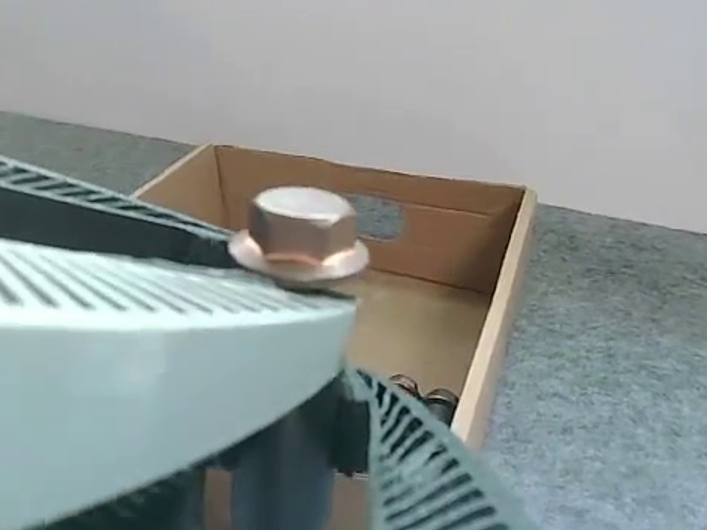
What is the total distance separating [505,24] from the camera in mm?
393

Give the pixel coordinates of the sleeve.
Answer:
(279, 469)

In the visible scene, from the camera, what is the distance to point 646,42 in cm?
36.8

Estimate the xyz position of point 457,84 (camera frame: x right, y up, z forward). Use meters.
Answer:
(0.066, 0.114, 0.424)

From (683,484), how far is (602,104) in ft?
0.737

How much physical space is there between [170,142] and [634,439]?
1.355 feet

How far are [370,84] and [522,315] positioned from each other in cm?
19.2

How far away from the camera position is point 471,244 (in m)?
0.347

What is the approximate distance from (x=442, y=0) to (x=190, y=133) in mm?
232

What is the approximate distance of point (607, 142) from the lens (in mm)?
406

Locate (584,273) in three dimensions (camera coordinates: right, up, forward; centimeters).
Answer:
(13.1, -0.5, 38.2)

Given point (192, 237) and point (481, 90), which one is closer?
point (192, 237)

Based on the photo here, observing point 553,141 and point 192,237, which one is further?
point 553,141

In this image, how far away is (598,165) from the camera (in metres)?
0.416

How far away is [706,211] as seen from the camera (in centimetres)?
40.5

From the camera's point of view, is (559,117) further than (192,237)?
Yes

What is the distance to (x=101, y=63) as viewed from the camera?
0.533 metres

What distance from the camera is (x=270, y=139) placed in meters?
0.507
